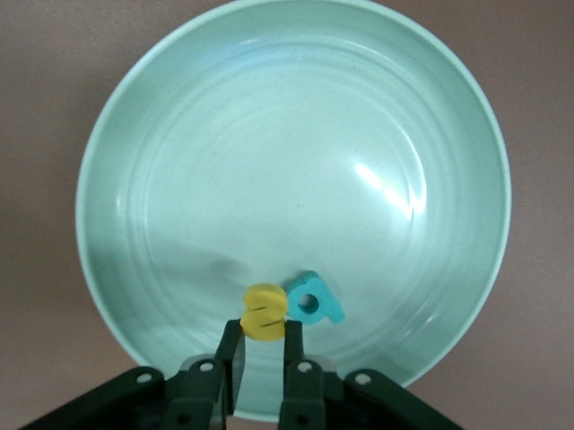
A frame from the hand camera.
If I'm looking through this camera, how far away is the surface at column 401, row 378, in inches? Format: JSON
Answer:
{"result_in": 7.2}
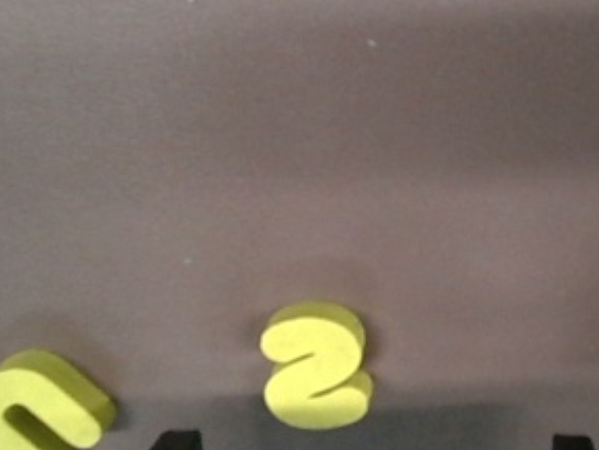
If I'm looking through this camera, how far away is the surface at column 272, row 221, in inches? Format: JSON
Answer:
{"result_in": 6.3}
